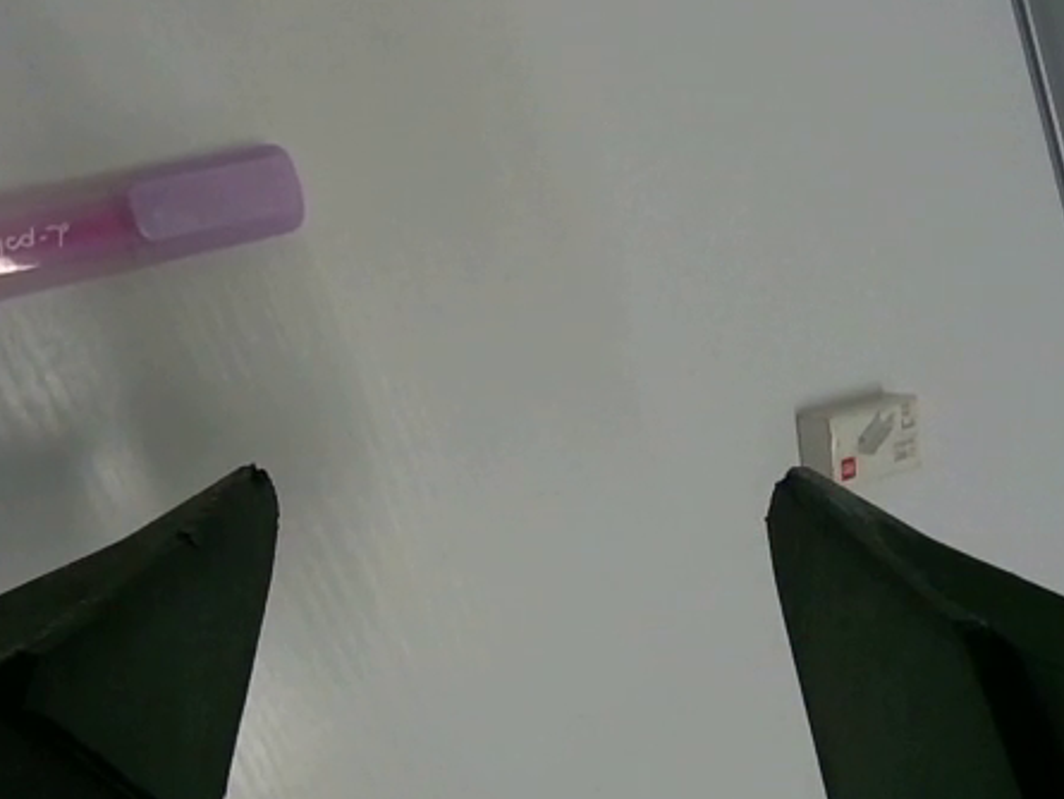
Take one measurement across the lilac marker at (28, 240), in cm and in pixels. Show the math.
Actual size ≈ 2.2 cm
Endpoints: (19, 193), (37, 287)
Apparent size = √((37 − 19)² + (287 − 193)²) = 96 px
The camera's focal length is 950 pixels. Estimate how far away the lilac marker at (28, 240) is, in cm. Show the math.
Distance from the camera = focal length × actual size ÷ apparent size = 950 × 2.2 ÷ 96 = 21.8 cm
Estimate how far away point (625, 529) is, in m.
0.32
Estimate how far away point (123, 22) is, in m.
0.24
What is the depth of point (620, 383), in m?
0.32
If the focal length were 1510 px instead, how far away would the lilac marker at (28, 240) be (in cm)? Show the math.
Distance from the camera = focal length × actual size ÷ apparent size = 1510 × 2.2 ÷ 96 = 34.6 cm
